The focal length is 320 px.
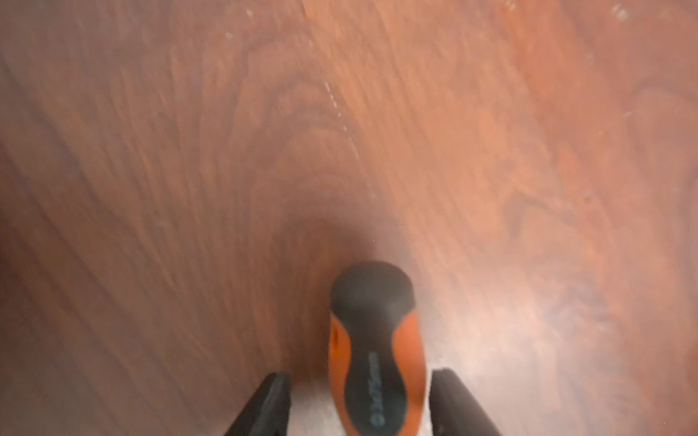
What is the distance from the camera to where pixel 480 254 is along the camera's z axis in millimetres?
114

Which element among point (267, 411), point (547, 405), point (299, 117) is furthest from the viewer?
point (547, 405)

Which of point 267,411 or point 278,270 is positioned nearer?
point 267,411

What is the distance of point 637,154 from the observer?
0.383ft

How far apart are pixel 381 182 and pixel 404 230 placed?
17 millimetres

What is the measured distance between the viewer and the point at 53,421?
10.4cm

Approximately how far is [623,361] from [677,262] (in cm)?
4.3

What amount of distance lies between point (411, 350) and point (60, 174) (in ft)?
0.359

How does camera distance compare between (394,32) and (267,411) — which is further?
(394,32)

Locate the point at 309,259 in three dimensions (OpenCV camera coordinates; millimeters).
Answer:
(-13, 12, 106)

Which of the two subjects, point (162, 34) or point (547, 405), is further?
point (547, 405)

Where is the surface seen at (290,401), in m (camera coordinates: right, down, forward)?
(-0.018, 0.052, 0.103)

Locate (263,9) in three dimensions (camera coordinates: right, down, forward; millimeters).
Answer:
(-27, -61, 97)

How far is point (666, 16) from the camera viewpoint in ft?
0.368

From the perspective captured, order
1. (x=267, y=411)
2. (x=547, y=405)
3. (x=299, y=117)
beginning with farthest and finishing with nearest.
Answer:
(x=547, y=405) > (x=299, y=117) > (x=267, y=411)

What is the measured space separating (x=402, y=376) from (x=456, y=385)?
1.5 centimetres

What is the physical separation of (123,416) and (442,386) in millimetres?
97

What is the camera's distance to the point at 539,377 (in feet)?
0.398

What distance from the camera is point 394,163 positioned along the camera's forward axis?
0.107 m

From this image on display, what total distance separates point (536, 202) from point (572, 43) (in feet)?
0.184

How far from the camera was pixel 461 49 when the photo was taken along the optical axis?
0.348 feet

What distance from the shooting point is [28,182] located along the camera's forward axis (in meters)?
0.095

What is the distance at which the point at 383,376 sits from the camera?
3.27 inches
